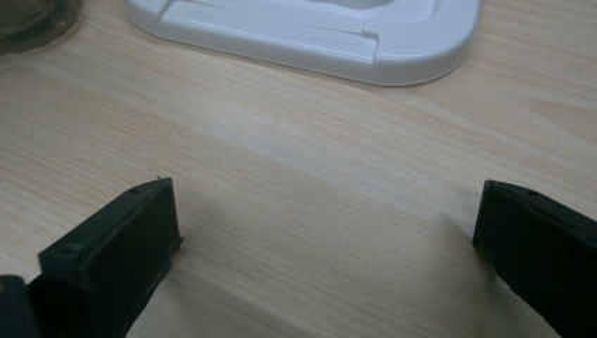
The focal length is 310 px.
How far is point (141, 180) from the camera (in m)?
0.107
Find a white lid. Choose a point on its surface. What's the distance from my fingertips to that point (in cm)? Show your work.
Where the fingertips would meet: pixel (322, 186), depth ≈ 11.2 cm
White lid: pixel (386, 42), depth ≈ 12.0 cm
Ahead = object depth - fingertip depth = 12.0 - 11.2 = 0.8 cm
Right of the fingertips ≈ 2.6 cm
Down from the fingertips ≈ -5.6 cm
Distance = √(ahead² + right² + down²) = √(0.8² + 2.6² + (-5.6)²) = 6.2 cm
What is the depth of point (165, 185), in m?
0.076
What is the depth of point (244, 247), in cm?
9.6
